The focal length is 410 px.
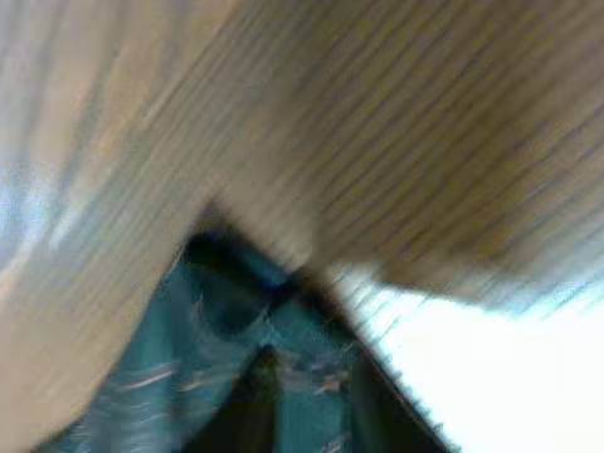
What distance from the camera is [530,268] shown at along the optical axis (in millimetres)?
98

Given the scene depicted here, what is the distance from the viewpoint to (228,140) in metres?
0.122

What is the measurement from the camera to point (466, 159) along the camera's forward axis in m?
0.098

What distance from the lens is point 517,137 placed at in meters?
0.092

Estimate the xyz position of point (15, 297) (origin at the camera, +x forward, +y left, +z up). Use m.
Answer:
(0.186, 0.130, -0.032)

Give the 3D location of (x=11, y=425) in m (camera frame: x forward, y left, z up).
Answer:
(0.216, 0.153, -0.105)

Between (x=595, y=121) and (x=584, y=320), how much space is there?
4.6 centimetres

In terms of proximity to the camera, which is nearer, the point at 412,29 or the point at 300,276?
the point at 412,29

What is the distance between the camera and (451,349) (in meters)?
0.111

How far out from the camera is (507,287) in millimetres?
101

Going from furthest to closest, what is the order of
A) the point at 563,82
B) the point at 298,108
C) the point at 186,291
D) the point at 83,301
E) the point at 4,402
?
1. the point at 4,402
2. the point at 83,301
3. the point at 186,291
4. the point at 298,108
5. the point at 563,82

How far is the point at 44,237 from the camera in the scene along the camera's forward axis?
167 mm

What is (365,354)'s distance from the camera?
12.2cm

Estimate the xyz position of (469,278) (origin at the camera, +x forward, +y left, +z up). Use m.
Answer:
(0.105, -0.043, -0.013)

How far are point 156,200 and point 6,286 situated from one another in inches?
4.08

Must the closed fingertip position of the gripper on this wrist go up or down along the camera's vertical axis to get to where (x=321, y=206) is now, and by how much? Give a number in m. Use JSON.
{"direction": "up", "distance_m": 0.040}

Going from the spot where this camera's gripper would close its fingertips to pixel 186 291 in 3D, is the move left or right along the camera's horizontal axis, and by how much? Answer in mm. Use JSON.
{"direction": "left", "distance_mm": 40}

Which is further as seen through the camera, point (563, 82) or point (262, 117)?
point (262, 117)

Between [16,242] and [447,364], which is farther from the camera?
[16,242]

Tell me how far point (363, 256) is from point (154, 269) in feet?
0.255

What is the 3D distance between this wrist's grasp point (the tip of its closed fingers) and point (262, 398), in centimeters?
2.6

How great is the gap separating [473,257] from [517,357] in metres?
0.029

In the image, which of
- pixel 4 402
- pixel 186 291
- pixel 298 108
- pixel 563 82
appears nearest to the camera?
pixel 563 82

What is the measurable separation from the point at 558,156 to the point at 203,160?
96mm

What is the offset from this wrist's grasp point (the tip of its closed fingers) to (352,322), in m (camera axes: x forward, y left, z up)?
(0.026, -0.014, 0.006)

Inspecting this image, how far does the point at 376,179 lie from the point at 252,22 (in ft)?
0.179

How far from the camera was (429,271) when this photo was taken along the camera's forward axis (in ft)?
0.354
